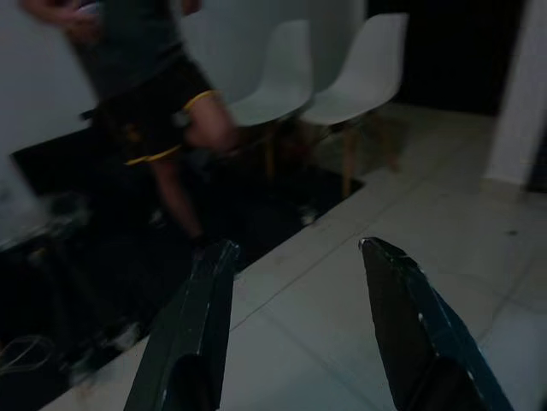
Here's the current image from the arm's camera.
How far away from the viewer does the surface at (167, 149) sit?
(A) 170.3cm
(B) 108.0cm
B
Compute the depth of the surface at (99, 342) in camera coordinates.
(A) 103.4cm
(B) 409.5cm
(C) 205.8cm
A
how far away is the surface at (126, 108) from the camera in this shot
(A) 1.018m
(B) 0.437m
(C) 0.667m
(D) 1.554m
A
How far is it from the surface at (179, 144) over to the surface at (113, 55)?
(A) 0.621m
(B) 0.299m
B
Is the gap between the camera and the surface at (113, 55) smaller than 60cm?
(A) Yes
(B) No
B
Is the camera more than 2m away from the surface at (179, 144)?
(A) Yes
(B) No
B
